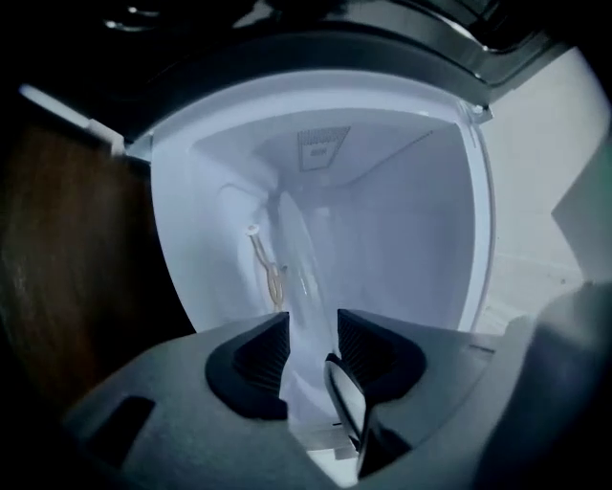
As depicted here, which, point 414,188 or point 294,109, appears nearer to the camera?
point 294,109

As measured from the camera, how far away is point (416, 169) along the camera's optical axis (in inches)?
4.64

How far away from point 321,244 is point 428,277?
20.1cm

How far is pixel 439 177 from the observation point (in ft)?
0.313

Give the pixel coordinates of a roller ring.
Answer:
[271, 273]

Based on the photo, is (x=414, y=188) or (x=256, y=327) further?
(x=414, y=188)

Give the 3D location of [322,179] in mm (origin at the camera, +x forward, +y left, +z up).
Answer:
(248, -21, 116)

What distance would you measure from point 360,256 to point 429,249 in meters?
0.163

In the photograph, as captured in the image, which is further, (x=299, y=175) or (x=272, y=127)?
(x=299, y=175)

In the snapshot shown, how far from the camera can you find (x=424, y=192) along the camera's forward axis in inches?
4.74

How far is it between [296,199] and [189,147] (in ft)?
0.792

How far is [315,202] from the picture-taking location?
0.296m

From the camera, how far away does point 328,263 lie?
298 mm

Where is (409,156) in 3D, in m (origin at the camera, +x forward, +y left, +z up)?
(0.118, -0.102, 0.090)

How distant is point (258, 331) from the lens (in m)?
0.064

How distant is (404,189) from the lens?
0.479ft

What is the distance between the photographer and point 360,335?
0.065 metres

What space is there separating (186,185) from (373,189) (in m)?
0.233

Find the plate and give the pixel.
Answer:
(293,249)
